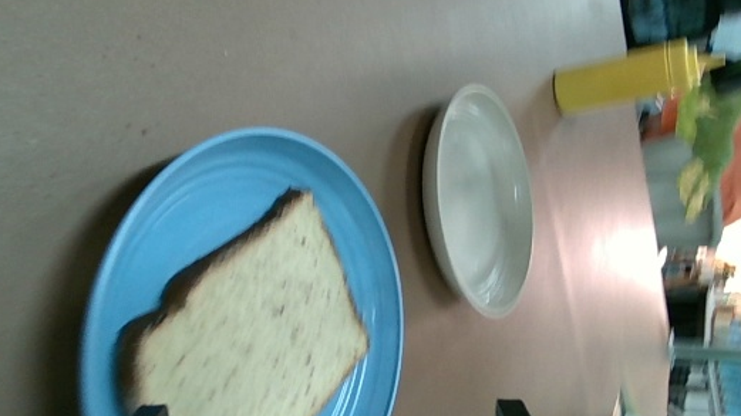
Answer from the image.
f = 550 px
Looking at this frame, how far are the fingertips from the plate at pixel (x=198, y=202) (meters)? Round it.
Around 0.13 meters, I'd say.
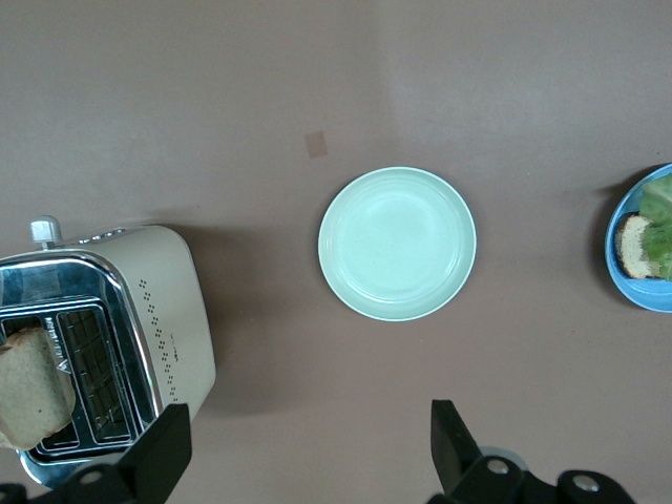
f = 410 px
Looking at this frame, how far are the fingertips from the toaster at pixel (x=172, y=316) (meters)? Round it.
Around 0.32 meters, I'd say.
